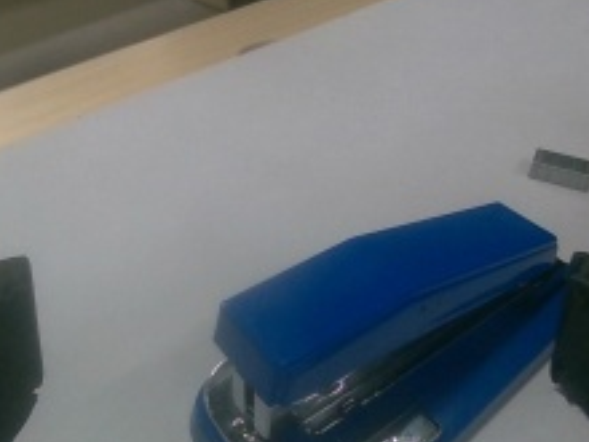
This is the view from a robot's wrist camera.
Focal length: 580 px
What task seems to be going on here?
The gripper seems to be positioned around a stapler, perhaps to pick it up or load it with staples.
Depth reading at the surface at (325, 245)? Answer in a sentence.
The camera is separated from the surface at (325, 245) by 22.8 cm.
Seen from the camera, which is farther off, the blue stapler at (381, 352) or the surface at (156, 296)? Answer in a sentence.
Between the blue stapler at (381, 352) and the surface at (156, 296), the greater distance from the camera belongs to the surface at (156, 296).
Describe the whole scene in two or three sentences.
A blue stapler rests on a pale, plain surface, with a small grey strip that looks like staples near the right edge. Dark gripper fingers show at the left and right sides. A light wooden edge runs across the upper left corner.
The staple block at (560, 170) is less than 10 cm from camera, true? (Y/N)
N
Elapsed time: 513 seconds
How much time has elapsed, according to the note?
The elapsed time is 513 seconds.
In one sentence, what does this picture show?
It shows a close view of a blue stapler on a pale surface between two dark gripper fingers.
The surface at (418, 132): less than 61 cm from camera? (Y/N)
Y
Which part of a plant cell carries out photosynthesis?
The chloroplast
